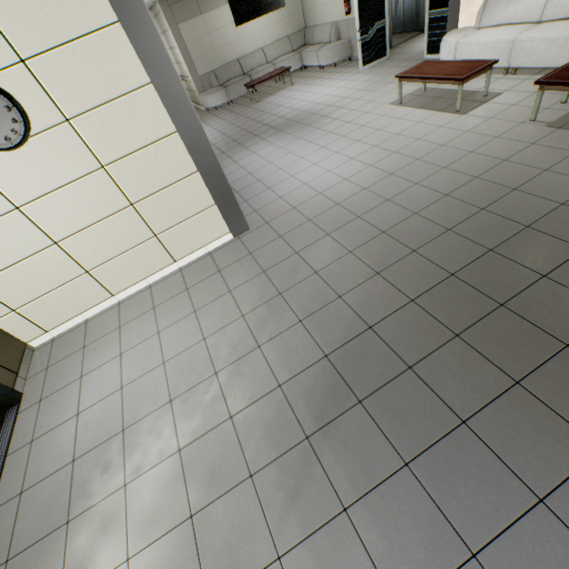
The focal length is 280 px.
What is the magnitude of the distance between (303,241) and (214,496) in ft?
9.53

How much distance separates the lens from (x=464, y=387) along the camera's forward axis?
2127 millimetres

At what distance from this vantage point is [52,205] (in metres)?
3.24

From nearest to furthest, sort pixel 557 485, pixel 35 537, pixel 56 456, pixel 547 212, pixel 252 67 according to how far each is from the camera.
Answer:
pixel 557 485, pixel 35 537, pixel 56 456, pixel 547 212, pixel 252 67

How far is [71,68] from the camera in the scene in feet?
8.90

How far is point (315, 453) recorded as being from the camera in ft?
6.95

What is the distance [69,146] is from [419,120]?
5.58 m

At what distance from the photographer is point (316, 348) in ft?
8.88

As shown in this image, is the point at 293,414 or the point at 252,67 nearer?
the point at 293,414

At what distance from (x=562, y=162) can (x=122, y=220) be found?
549cm

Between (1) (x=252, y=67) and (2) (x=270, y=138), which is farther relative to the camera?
(1) (x=252, y=67)

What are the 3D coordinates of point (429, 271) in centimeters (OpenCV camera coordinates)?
(150, -13, 293)

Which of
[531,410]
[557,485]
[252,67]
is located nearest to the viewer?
[557,485]

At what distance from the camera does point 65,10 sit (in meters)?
2.50

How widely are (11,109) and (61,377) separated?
288cm

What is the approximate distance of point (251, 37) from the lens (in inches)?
424

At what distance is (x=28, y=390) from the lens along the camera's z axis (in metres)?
3.48

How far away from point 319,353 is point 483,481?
1.40 m

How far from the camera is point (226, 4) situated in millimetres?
9930

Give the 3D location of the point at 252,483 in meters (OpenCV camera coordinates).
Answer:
(-0.23, 1.47, 2.11)

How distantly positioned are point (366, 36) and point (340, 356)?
9781 millimetres

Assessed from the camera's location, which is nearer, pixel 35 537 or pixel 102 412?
pixel 35 537

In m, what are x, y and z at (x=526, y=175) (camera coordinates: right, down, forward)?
(2.96, -1.33, 3.48)
